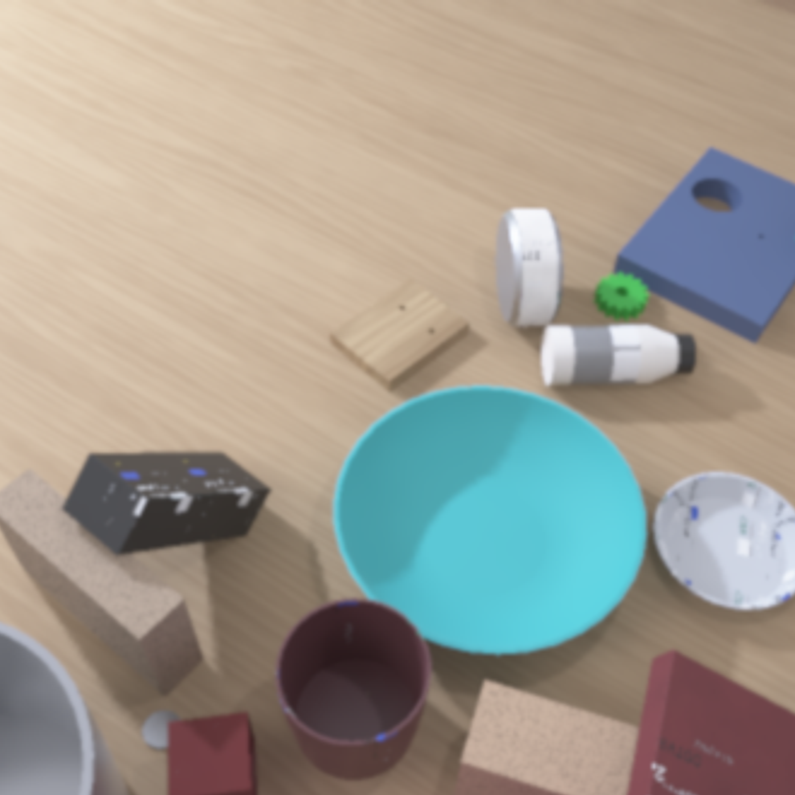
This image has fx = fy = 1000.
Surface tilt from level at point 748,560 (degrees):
0
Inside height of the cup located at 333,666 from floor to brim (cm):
6.7
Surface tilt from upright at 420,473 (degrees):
61
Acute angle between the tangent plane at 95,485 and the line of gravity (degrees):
46
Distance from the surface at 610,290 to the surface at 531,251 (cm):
10.4
